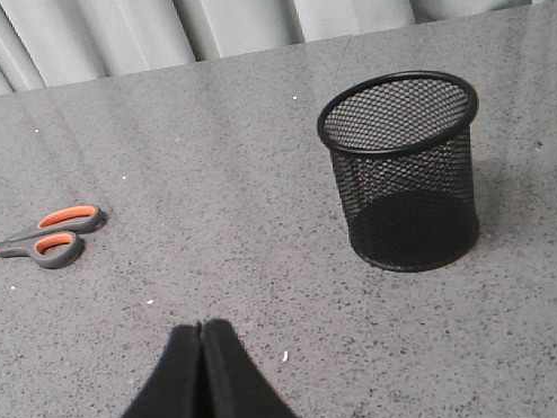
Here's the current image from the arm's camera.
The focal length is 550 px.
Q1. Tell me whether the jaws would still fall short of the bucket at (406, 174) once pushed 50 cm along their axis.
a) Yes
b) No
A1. b

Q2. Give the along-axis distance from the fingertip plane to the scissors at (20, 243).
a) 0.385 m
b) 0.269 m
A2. a

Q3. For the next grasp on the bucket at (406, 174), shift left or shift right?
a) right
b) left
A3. a

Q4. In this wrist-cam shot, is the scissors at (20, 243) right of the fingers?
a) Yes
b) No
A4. b

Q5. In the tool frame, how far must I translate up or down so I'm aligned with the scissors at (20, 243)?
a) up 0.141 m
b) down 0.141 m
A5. b

